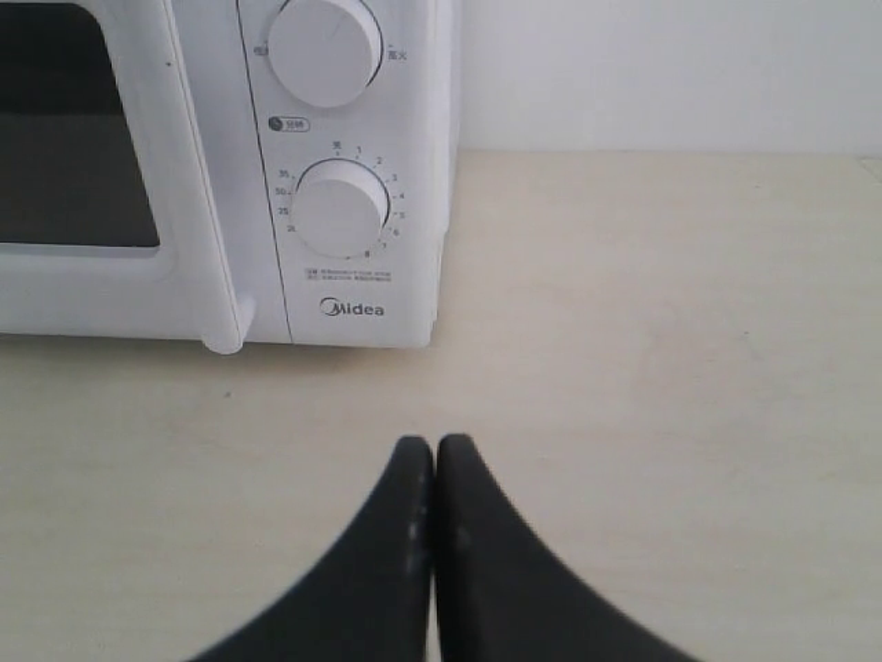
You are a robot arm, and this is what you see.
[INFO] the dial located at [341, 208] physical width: 0.045 m.
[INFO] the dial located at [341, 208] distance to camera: 0.324 m.
